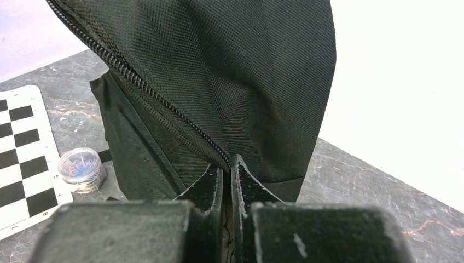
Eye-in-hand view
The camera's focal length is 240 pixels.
Query: If the hand keeps moving straight where it points, how far until the fingertips are level with the large black fabric backpack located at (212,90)? (Unit: metres)
Result: ~0.020 m
Query: For this frame, decide whether the end effector is aligned with the large black fabric backpack to within 0.02 m. Answer yes or no.
Result: no
Query: Give me the fingertip distance to the board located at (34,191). (Unit: metres)
Result: ~0.395 m
